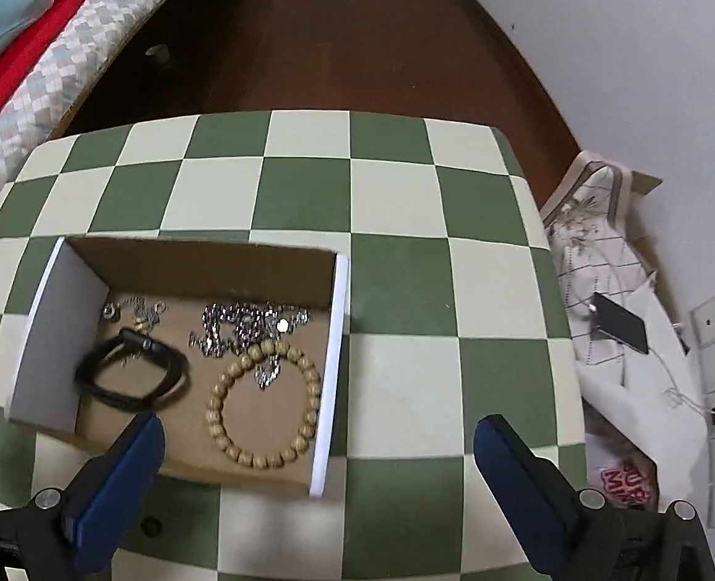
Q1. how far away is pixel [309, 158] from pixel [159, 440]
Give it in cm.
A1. They're about 27.7 cm apart.

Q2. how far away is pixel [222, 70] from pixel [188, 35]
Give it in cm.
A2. They're about 41.7 cm apart.

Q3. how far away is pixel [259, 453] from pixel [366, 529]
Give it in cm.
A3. They're about 8.1 cm apart.

